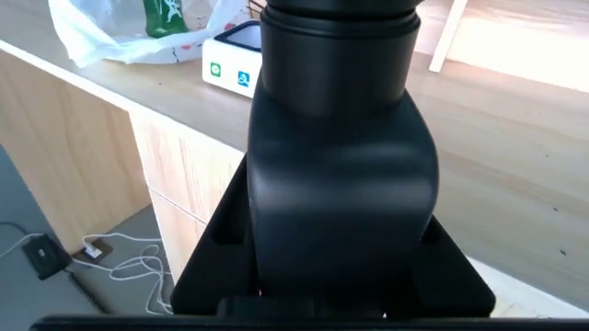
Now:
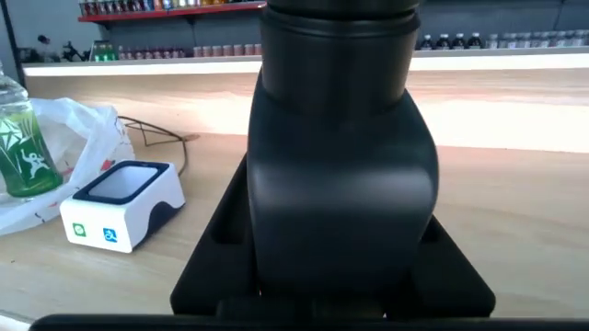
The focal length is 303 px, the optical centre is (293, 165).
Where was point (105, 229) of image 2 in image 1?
[240, 72]
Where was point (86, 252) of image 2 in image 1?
[218, 92]
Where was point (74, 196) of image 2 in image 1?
[215, 37]
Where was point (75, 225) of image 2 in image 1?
[212, 65]
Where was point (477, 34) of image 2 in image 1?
out of view
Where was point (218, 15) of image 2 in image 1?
out of view
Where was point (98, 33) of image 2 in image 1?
out of view
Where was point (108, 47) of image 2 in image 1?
out of view
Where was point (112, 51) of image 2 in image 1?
out of view
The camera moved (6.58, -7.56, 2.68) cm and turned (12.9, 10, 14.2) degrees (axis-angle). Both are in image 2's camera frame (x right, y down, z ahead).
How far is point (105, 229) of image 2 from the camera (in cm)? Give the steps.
Match in image 1: (240, 72)
Lens distortion: small
With the camera's turn undone = (240, 72) rotated by (-12.9, -10, -14.2) degrees = (173, 162)
Disparity in x = 173 - 105 = 68 px
Pixels from centre = 173 - 293 = -120 px
Depth = (focal length * move right - pixels from centre * move ahead) / disparity = (303 * 6.58 - (-120) * 2.68) / 68 = (1993.74 - (-321.6)) / 68 = 2315.34 / 68 = 34.0 cm
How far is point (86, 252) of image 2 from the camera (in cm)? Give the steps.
Match in image 1: (218, 92)
Lens distortion: small
With the camera's turn undone = (218, 92) rotated by (-12.9, -10, -14.2) degrees = (153, 187)
Disparity in x = 153 - 86 = 67 px
Pixels from centre = 153 - 293 = -140 px
Depth = (focal length * move right - pixels from centre * move ahead) / disparity = (303 * 6.58 - (-140) * 2.68) / 67 = (1993.74 - (-375.2)) / 67 = 2368.94 / 67 = 35.4 cm
